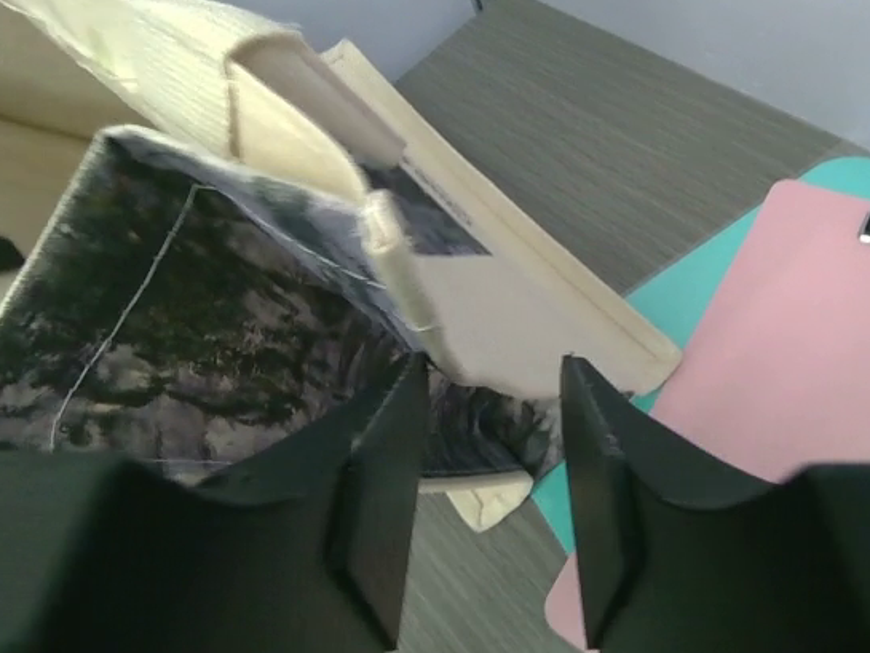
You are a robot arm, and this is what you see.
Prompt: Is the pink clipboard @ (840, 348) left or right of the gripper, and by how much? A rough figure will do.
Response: Right by 19 cm.

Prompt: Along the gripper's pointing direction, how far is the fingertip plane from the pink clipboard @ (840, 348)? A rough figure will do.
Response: ~12 cm.

